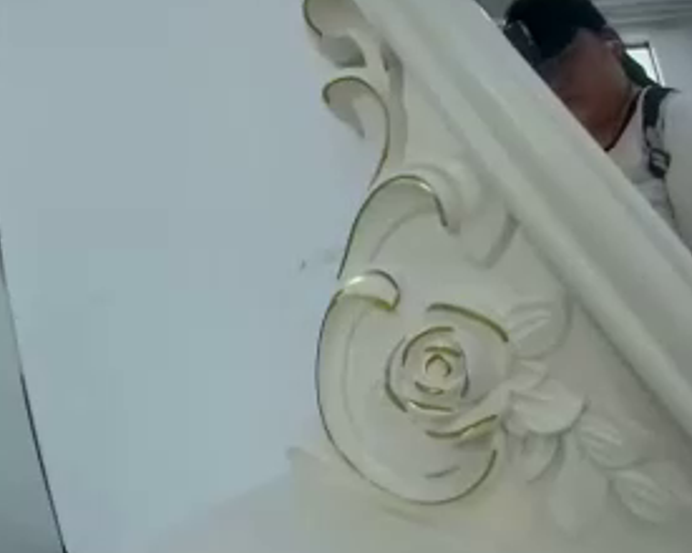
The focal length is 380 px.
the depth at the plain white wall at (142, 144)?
I'd estimate 15.6in.

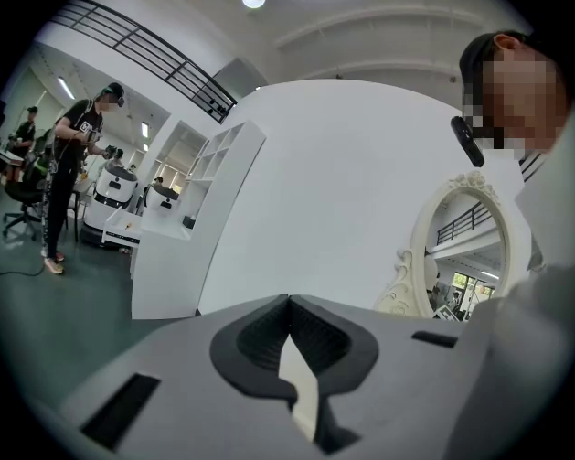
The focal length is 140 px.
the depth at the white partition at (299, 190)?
I'd estimate 32.0in.

